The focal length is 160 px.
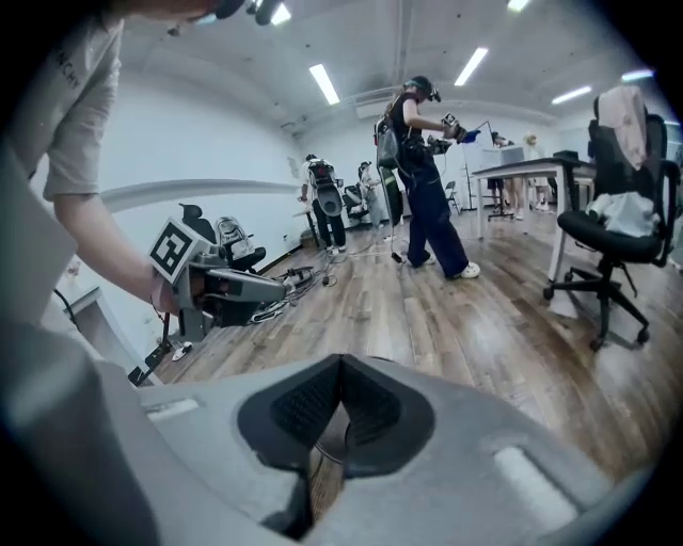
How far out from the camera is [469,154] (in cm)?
256.4

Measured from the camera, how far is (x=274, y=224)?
2923 millimetres

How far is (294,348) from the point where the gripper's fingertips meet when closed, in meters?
0.846

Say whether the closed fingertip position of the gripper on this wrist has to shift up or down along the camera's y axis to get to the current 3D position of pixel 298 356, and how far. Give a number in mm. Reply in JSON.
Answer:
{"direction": "down", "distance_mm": 377}

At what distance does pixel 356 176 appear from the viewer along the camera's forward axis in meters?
3.940

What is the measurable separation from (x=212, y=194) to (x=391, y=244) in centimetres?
253.6

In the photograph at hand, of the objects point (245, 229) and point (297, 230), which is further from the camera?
point (297, 230)

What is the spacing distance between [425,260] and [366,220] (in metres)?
3.294

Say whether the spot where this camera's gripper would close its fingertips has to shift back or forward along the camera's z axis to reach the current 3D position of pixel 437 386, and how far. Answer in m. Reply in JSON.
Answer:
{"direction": "back", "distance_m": 0.050}

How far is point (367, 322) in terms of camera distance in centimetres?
88.4

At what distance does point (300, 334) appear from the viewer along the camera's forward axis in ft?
3.039

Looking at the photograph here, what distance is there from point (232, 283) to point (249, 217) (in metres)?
2.699

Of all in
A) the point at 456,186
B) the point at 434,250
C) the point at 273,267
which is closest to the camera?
the point at 434,250

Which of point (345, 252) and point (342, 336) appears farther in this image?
point (345, 252)

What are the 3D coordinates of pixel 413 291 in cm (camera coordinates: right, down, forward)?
(47.9, 12.6, 103.9)

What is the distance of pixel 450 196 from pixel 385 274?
3.600 m

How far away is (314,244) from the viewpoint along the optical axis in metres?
3.605

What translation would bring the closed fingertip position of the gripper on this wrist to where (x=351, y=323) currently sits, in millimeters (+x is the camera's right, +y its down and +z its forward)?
(58, 241, 806)

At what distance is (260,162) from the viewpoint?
249.9cm

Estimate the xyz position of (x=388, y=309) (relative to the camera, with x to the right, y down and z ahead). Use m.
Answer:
(0.278, 0.221, 0.938)

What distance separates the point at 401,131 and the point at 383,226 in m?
2.926

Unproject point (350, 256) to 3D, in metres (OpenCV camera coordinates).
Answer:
(0.103, -0.224, 2.143)

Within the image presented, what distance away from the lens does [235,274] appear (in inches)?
7.17

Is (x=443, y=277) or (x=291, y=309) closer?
(x=443, y=277)

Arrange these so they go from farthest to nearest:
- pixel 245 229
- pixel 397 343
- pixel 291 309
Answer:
pixel 245 229, pixel 291 309, pixel 397 343

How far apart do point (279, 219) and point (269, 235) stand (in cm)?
52.0

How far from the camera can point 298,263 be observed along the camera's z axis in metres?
2.459
